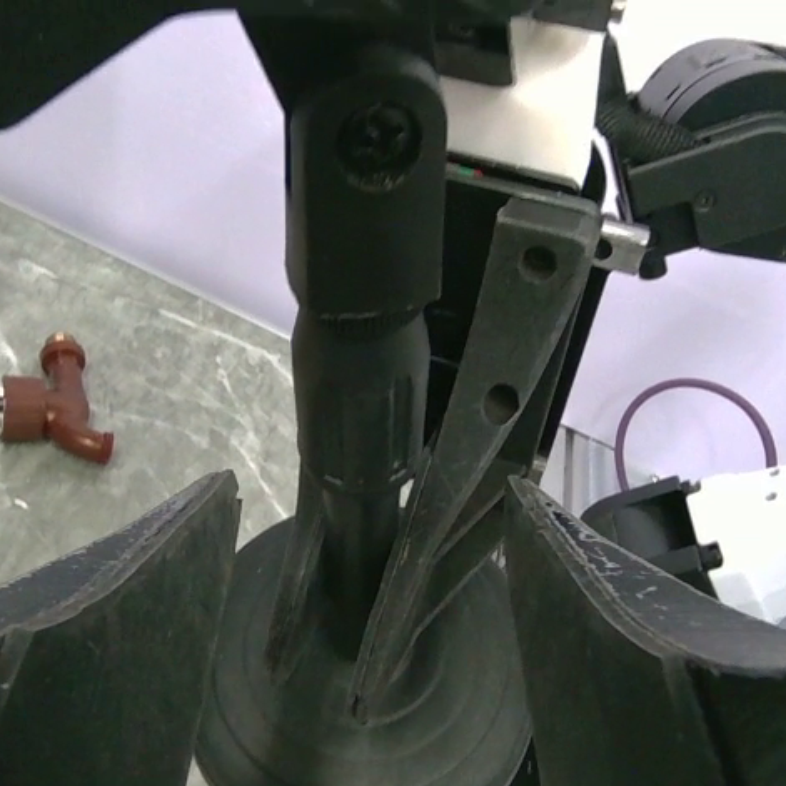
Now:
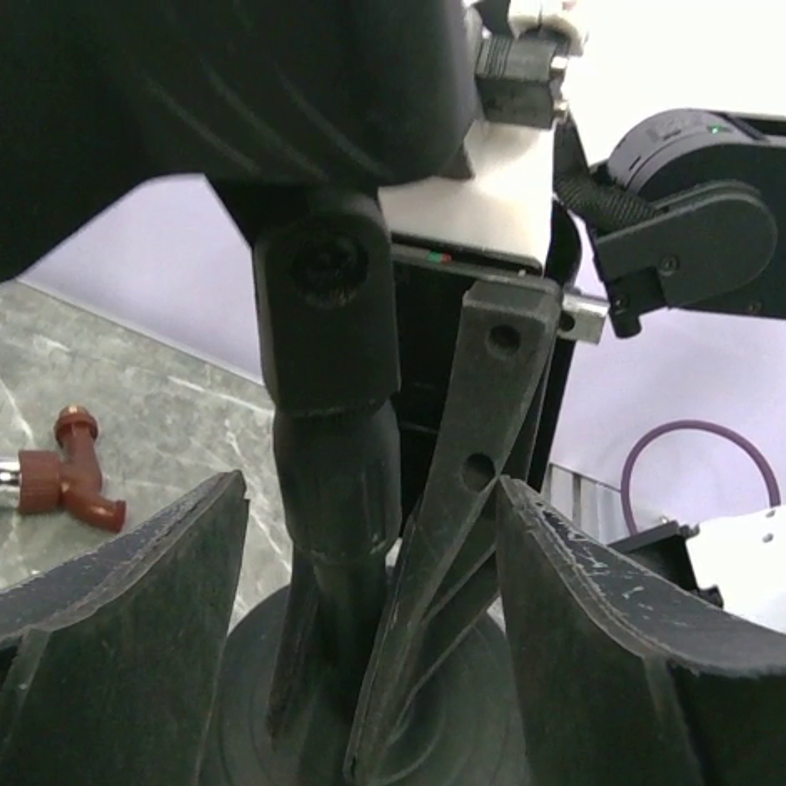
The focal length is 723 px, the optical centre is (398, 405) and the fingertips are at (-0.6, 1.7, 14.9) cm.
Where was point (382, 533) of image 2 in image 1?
[404, 460]
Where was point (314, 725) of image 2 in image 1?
[312, 659]
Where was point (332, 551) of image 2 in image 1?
[349, 477]
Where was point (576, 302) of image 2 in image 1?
[615, 228]
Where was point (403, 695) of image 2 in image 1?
[408, 633]
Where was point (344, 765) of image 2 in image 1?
[345, 702]
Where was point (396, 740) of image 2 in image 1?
[397, 678]
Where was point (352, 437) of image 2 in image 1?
[382, 347]
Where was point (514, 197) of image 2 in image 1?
[554, 111]
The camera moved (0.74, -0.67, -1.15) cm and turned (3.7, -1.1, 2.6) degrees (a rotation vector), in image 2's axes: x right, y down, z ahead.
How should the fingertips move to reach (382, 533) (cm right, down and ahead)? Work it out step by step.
Match in image 1: (404, 460)
Lens distortion: small
With the camera's turn undone = (404, 460) rotated by (-3.7, 1.1, -2.6) degrees = (422, 507)
Disparity in x = 422 − 382 = 40 px
Pixels from centre = 422 − 398 = 24 px
Depth = (focal length × move right − pixels from centre × move ahead) ÷ disparity = (723 × 0.74 − 24 × (-1.15)) ÷ 40 = (535.02 − (-27.6)) ÷ 40 = 562.62 ÷ 40 = 14.1 cm
Right of the camera = (x − centre x) × depth ÷ focal length = (382 − 398) × 14.1 ÷ 723 = -0.3 cm
Down from the camera = (y − centre y) × depth ÷ focal length = (533 − 405) × 14.1 ÷ 723 = 2.5 cm
From the fingertips = (right, down, depth) − fingertips = (-0.3, 2.5, 14.1) − (-0.6, 1.7, 14.9) = (0.3, 0.8, -0.8) cm
Would closing now pinch that exact spot? yes
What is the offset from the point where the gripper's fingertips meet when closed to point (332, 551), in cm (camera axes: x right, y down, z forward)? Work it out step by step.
Match in image 1: (349, 477)
Lens distortion: small
With the camera's turn undone = (349, 477) rotated by (-3.7, 1.1, -2.6) degrees = (367, 526)
Disparity in x = 367 − 332 = 35 px
Pixels from centre = 367 − 398 = -31 px
Depth = (focal length × move right − pixels from centre × move ahead) ÷ disparity = (723 × 0.74 − (-31) × (-1.15)) ÷ 35 = (535.02 − 35.65) ÷ 35 = 499.37 ÷ 35 = 14.3 cm
Right of the camera = (x − centre x) × depth ÷ focal length = (332 − 398) × 14.3 ÷ 723 = -1.3 cm
Down from the camera = (y − centre y) × depth ÷ focal length = (551 − 405) × 14.3 ÷ 723 = 2.9 cm
From the fingertips = (right, down, depth) − fingertips = (-1.3, 2.9, 14.3) − (-0.6, 1.7, 14.9) = (-0.7, 1.2, -0.6) cm
Would closing now pinch that exact spot? yes
